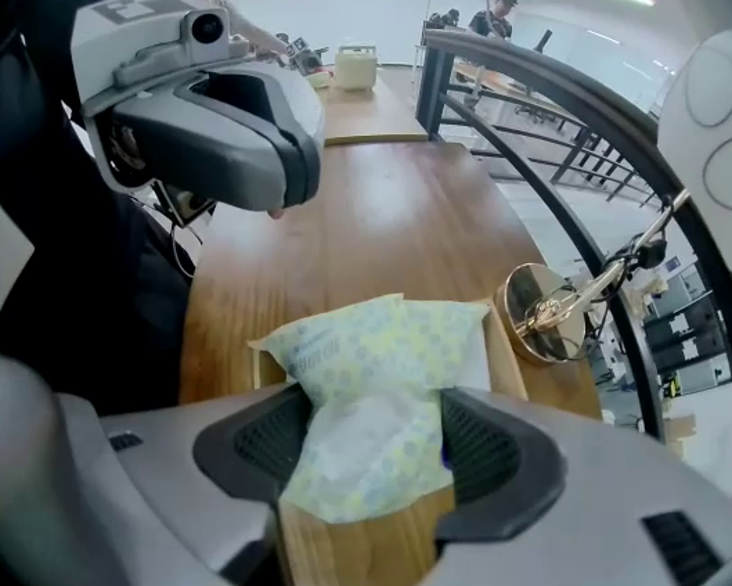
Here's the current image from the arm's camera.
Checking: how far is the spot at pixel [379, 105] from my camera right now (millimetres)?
566
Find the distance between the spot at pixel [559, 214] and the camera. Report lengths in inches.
12.4
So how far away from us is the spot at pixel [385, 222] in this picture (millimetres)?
349
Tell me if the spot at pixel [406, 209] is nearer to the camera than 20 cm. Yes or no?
no
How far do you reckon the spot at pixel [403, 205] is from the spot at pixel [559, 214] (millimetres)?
333
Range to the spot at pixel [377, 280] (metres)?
0.300
